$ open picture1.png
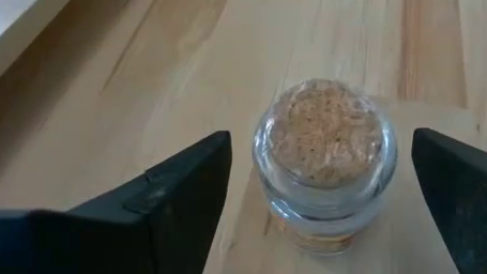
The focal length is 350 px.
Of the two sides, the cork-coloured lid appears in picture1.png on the right.
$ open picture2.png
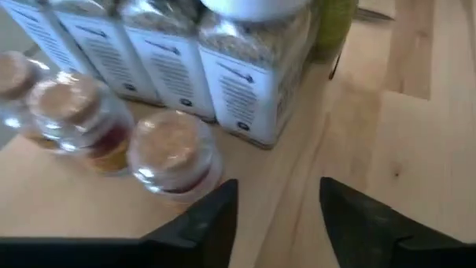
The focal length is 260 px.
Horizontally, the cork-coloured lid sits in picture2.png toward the left.
